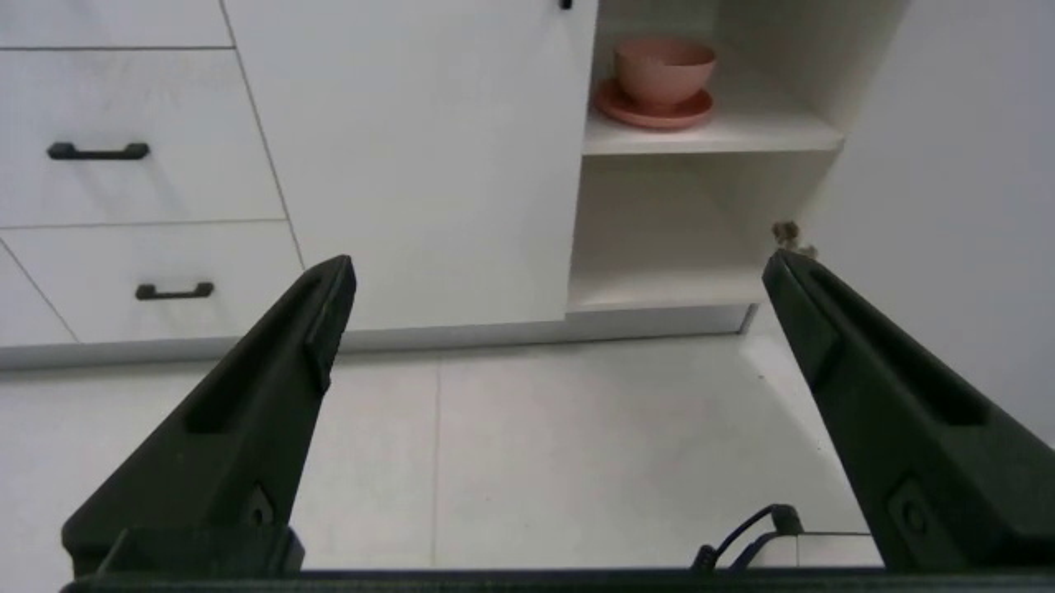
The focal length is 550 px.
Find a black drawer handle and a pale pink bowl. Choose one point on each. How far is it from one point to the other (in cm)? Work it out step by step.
Black drawer handle: pixel (63, 150), depth ≈ 61.8 cm
Pale pink bowl: pixel (671, 76), depth ≈ 72.1 cm
Difference in the image plane ≈ 73.2 cm
Depth difference = 72.1 − 61.8 = 10.3 cm
Distance = √(difference in the image plane² + depth difference²) = √(73.2² + 10.3²) = 73.9 cm
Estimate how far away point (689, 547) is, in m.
0.726
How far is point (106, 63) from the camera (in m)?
0.574
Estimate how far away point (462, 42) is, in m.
0.582
